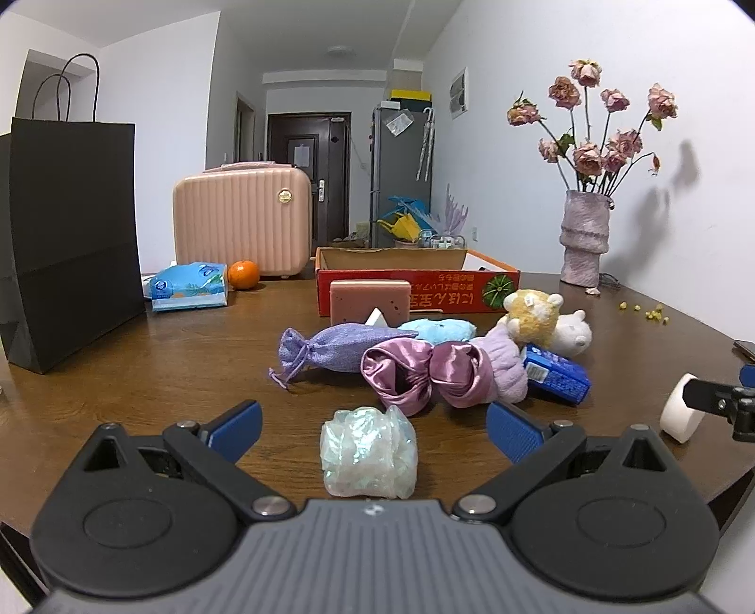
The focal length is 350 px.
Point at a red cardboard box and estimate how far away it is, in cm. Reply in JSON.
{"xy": [449, 280], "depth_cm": 51.8}
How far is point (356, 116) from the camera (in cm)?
431.6
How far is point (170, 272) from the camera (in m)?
0.521
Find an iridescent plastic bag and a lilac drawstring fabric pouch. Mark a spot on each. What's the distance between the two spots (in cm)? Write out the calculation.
Iridescent plastic bag: at (368, 448), depth ≈ 18.3 cm
Lilac drawstring fabric pouch: at (336, 348), depth ≈ 31.4 cm
Difference in the image plane ≈ 5.3 cm
Depth difference = 31.4 − 18.3 = 13.1 cm
Total distance = √(difference in the image plane² + depth difference²) = √(5.3² + 13.1²) = 14.1 cm
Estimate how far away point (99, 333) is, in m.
0.405
